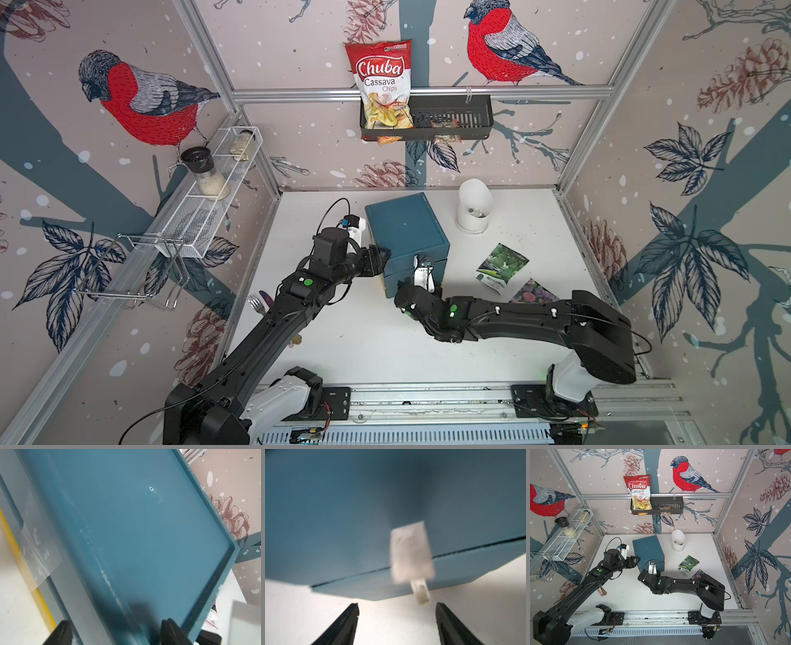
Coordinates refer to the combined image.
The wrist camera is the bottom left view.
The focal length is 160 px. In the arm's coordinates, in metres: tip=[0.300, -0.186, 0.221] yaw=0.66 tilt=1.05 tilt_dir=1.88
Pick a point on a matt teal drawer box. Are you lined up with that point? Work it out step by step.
Matt teal drawer box: at (126, 506)
Going straight down, the gripper lands at: (117, 625)
Gap right in the image ≈ 0.004 m
Gap up in the image ≈ 0.079 m
Image right, in the arm's axes = (cos(yaw), sin(yaw)) = (cos(0.66), sin(0.66)) = (0.790, 0.613)
Image up, in the arm's axes = (-sin(yaw), cos(yaw)) = (-0.613, 0.790)
Move = gap right × image right + gap up × image up = 0.004 × (0.790, 0.613) + 0.079 × (-0.613, 0.790) = (-0.045, 0.065) m
Goal = tip + move = (0.300, -0.186) + (-0.045, 0.065) = (0.255, -0.121) m
Distance to move = √((-0.045)² + 0.065²) = 0.079 m
Lined up (within 0.02 m)? 0.079 ≥ 0.02, so no
